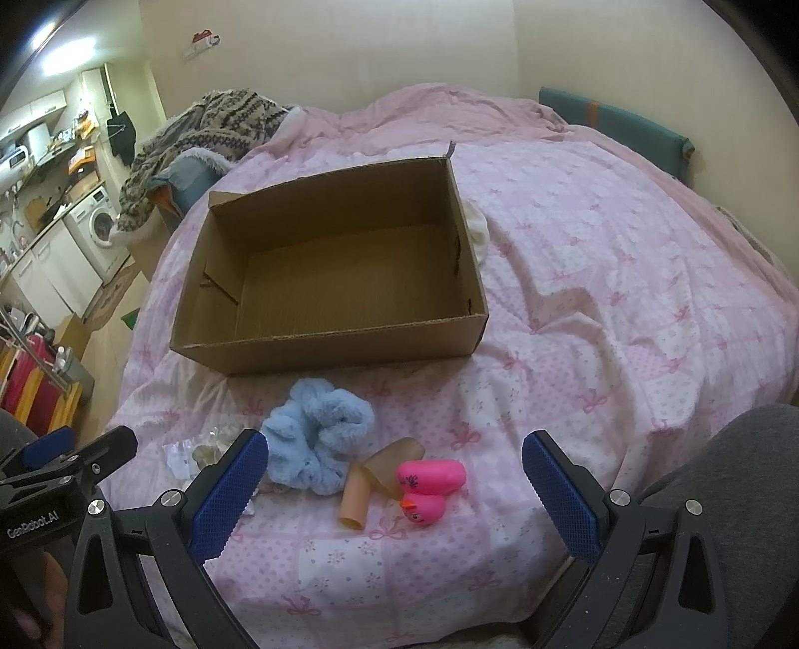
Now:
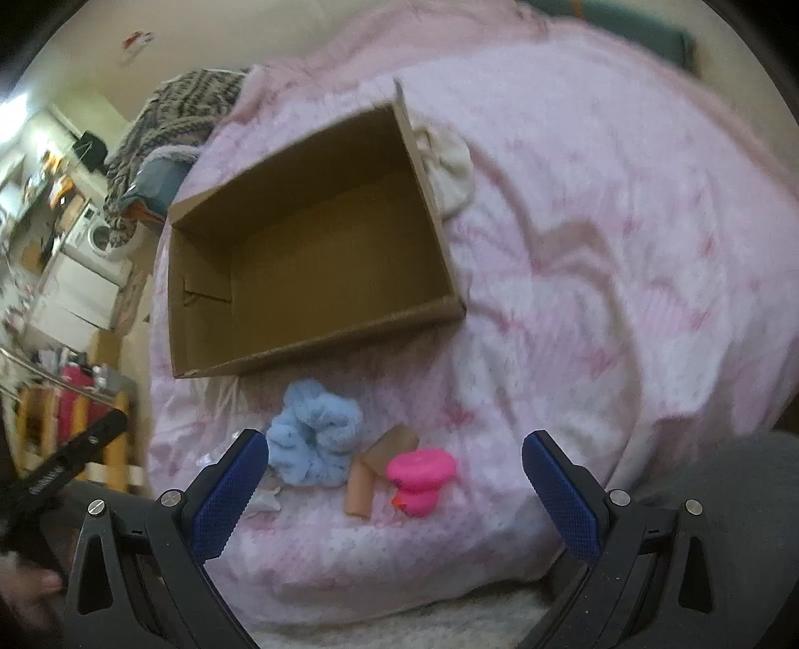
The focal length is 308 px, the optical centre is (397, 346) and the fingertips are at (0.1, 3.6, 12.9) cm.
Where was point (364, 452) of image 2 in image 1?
[364, 461]
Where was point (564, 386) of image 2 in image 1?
[561, 417]
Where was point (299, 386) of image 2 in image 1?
[310, 381]
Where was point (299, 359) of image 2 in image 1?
[302, 369]
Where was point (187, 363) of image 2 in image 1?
[188, 337]
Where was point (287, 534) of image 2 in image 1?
[257, 542]
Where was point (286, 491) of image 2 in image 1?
[262, 497]
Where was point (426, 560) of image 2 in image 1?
[424, 579]
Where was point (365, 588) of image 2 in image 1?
[345, 613]
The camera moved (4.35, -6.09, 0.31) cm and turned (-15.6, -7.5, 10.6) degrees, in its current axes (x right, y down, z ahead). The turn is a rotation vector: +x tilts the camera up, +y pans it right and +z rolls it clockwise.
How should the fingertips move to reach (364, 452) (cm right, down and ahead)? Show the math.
In image 1: (364, 461)
Lens distortion: small
Corrected for the turn = (364, 461) rotated by (15.6, 7.5, -10.6) degrees = (418, 373)
Parallax in y = 373 - 452 = -79 px
Pixels from centre = 373 - 346 = 27 px
Depth = (focal length * move down - pixels from centre * move ahead) / parallax = (308 * (-6.09) - 27 * 0.31) / (-79) = (-1875.72 - 8.37) / (-79) = -1884.09 / (-79) = 23.8 cm
Right of the camera ≈ -2.6 cm
Down from the camera ≈ 8.6 cm
From the fingertips = (right, down, depth) - fingertips = (-2.6, 8.6, 23.8) - (0.1, 3.6, 12.9) = (-2.7, 5.0, 10.9) cm
Would the fingertips close on that exact spot? no
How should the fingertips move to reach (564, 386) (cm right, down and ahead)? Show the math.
In image 1: (561, 417)
Lens distortion: noticeable, but triangulation still works here
Corrected for the turn = (561, 417) rotated by (15.6, 7.5, -10.6) degrees = (618, 297)
Parallax in y = 297 - 386 = -89 px
Pixels from centre = 297 - 346 = -49 px
Depth = (focal length * move down - pixels from centre * move ahead) / parallax = (308 * (-6.09) - (-49) * 0.31) / (-89) = (-1875.72 - (-15.19)) / (-89) = -1860.53 / (-89) = 20.9 cm
Right of the camera ≈ 12.8 cm
Down from the camera ≈ 3.1 cm
From the fingertips = (right, down, depth) - fingertips = (12.8, 3.1, 20.9) - (0.1, 3.6, 12.9) = (12.7, -0.5, 8.0) cm
Would the fingertips close on that exact spot? no
